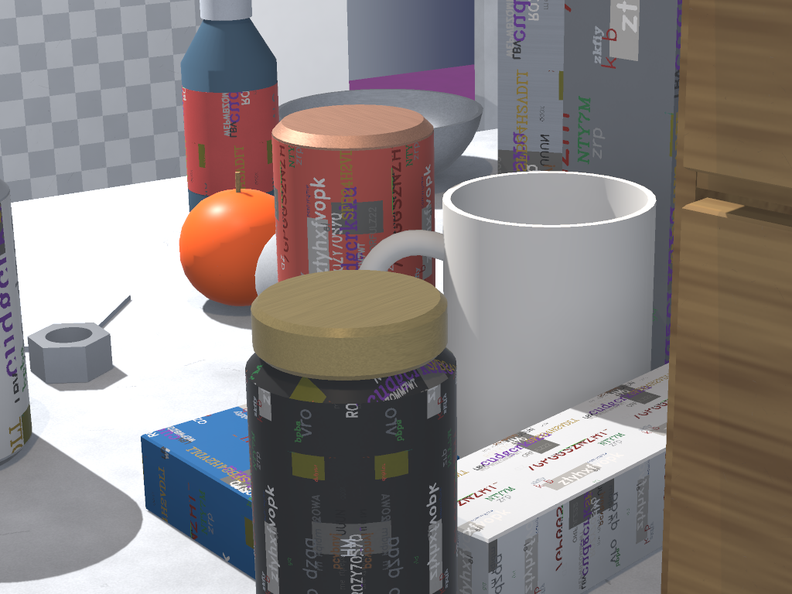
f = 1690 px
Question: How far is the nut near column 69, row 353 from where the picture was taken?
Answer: 0.746 metres

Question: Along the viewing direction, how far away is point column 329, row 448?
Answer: 0.460 metres

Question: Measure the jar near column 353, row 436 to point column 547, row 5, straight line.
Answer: 0.590 metres

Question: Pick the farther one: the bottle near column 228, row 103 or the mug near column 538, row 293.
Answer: The bottle

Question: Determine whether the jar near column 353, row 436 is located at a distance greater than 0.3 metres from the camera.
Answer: Yes

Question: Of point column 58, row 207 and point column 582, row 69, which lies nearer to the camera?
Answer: Point column 582, row 69

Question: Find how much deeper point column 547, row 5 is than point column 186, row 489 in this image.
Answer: 0.402 metres

